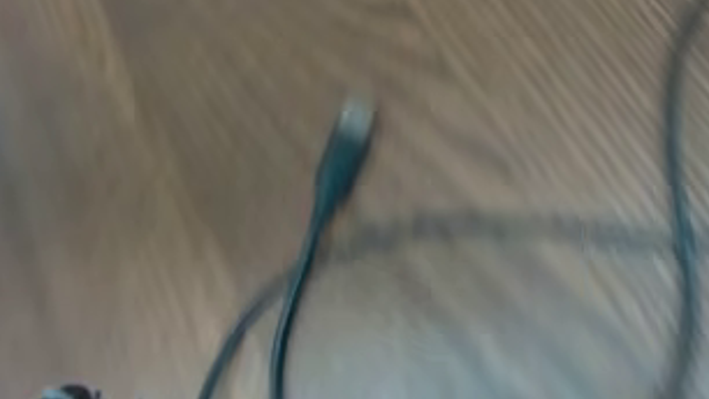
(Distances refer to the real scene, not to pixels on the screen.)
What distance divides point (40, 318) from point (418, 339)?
165mm

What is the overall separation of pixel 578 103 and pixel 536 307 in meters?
0.079

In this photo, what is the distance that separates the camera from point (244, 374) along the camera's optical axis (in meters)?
0.294

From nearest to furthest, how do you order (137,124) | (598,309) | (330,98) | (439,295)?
(598,309) < (439,295) < (330,98) < (137,124)

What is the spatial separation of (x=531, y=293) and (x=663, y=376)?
0.052m

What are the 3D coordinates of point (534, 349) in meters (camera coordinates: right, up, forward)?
(0.063, -0.052, 0.261)

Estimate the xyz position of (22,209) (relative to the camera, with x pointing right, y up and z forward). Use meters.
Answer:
(-0.148, -0.004, 0.352)

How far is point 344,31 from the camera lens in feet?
1.058

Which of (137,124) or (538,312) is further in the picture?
(137,124)

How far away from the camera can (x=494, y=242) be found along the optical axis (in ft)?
0.905

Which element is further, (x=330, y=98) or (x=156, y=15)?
(x=156, y=15)

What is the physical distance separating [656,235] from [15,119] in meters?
0.293

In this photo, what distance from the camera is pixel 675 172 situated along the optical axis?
0.854 feet

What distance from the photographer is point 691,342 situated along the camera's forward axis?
24.4cm

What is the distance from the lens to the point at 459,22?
0.305 meters

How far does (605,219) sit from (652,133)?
0.037 m

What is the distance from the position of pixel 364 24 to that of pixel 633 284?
0.154 m

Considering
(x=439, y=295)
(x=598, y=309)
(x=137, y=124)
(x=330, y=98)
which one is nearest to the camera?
(x=598, y=309)

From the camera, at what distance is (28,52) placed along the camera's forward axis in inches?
14.89

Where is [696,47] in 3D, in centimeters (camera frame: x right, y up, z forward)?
(12.9, 5.7, 27.0)

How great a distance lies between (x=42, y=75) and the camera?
0.371 meters

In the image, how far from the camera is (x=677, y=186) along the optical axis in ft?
0.849

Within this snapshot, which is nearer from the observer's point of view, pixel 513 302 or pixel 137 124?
pixel 513 302
